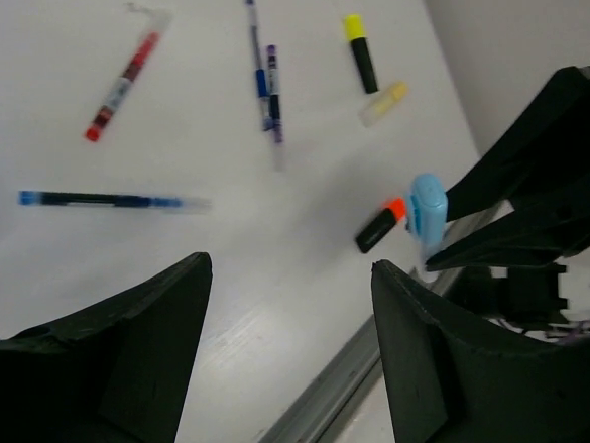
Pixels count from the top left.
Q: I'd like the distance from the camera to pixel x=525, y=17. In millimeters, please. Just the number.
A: 659
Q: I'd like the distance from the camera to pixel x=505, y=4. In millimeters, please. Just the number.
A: 671
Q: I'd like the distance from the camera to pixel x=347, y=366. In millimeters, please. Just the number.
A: 441
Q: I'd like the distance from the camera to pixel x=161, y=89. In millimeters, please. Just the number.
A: 345
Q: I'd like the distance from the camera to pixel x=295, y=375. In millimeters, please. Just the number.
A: 392
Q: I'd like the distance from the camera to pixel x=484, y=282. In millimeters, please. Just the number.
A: 592
